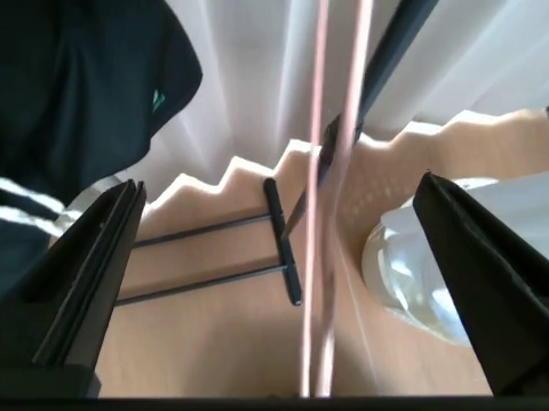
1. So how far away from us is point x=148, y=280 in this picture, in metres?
1.137 metres
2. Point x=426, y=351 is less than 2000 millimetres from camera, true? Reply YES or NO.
YES
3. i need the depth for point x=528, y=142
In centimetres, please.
130.5 centimetres
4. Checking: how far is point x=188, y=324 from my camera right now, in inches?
44.1 inches
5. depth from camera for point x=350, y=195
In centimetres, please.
123.7 centimetres
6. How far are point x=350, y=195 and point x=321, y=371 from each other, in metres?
0.547 metres
